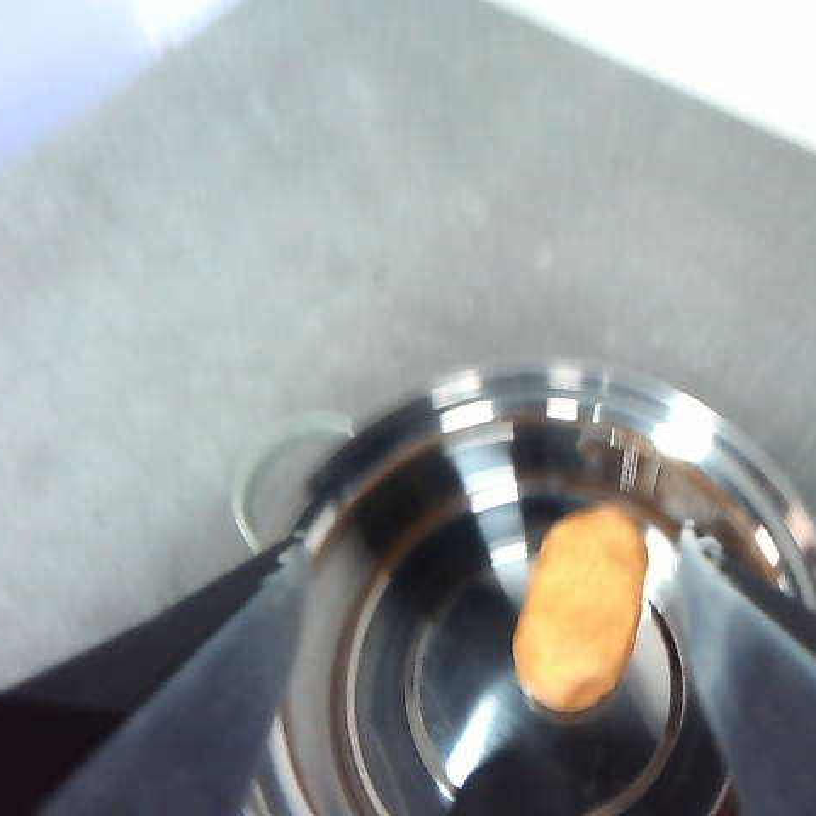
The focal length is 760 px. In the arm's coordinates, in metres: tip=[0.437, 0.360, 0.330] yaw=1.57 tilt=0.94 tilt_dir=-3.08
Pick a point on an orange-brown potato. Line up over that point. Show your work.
Orange-brown potato: at (582, 607)
Spot straight below the gripper: (540, 766)
Error right in the picture ≈ 0.020 m
Error up in the picture ≈ 0.051 m
Picture right, in the arm's axes = (cos(yaw), sin(yaw)) = (cos(1.57), sin(1.57)) = (0.001, 1.000)
Picture up, in the arm's axes = (-sin(yaw), cos(yaw)) = (-1.000, 0.001)
Move = error right * picture right + error up * picture up = 0.020 * (0.001, 1.000) + 0.051 * (-1.000, 0.001) = (-0.051, 0.020) m
Goal = tip + move = (0.437, 0.360) + (-0.051, 0.020) = (0.386, 0.380) m
Distance to move = sqrt((-0.051)^2 + 0.020^2) = 0.055 m
Lined up already (within 0.02 m)? 0.055 >= 0.02, so no
